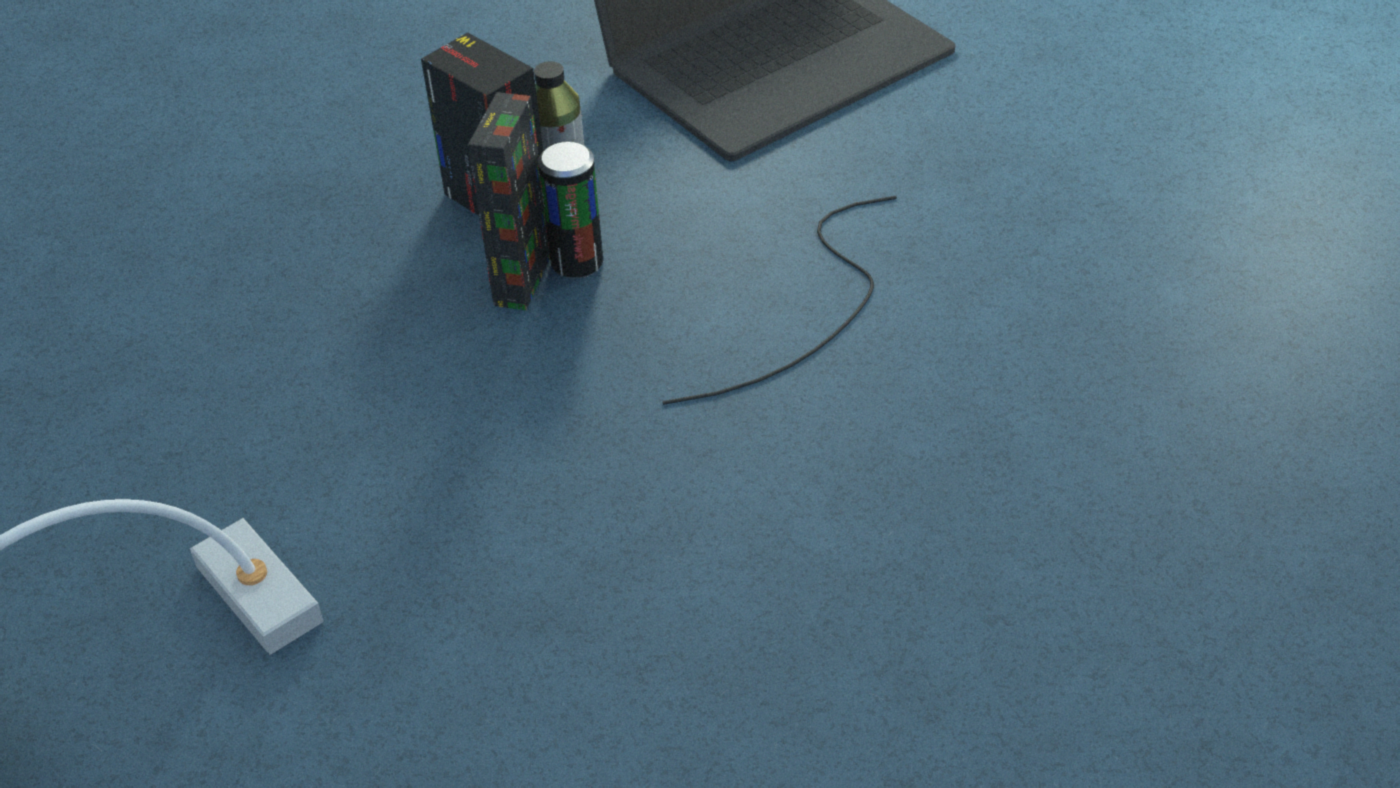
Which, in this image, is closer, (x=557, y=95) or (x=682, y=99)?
(x=557, y=95)

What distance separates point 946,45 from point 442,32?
591 millimetres

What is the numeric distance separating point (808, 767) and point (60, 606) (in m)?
0.639

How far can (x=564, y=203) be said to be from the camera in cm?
163.8

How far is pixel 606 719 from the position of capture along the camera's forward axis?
1.338 m

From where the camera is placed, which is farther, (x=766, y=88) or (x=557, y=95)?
(x=766, y=88)

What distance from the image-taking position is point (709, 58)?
1.953 metres

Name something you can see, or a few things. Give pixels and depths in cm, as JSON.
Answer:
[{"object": "box", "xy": [510, 199], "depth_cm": 158.1}, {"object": "can", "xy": [571, 209], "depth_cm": 164.3}]

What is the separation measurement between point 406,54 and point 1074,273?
824mm

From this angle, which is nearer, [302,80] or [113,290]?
[113,290]

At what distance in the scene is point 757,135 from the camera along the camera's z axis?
1.848 m

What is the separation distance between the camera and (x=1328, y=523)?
1.453m

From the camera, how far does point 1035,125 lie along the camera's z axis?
6.116 ft

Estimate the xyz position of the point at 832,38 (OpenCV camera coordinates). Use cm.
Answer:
(15.2, -40.8, 197.3)

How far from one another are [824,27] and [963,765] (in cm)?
98.9

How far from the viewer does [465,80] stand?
1.662 metres

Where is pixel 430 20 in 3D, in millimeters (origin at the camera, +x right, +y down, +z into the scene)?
(-322, -446, 2052)

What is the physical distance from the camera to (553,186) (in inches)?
64.04
